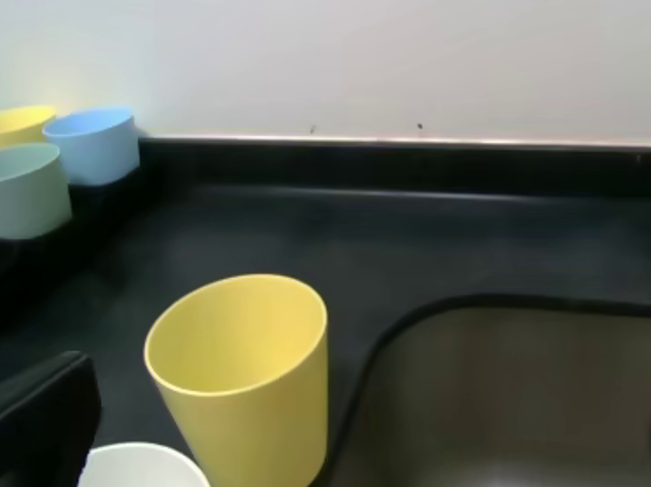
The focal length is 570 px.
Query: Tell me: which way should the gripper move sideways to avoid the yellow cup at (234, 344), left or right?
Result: Right
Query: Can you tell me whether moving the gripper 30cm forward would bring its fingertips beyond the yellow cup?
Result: Yep
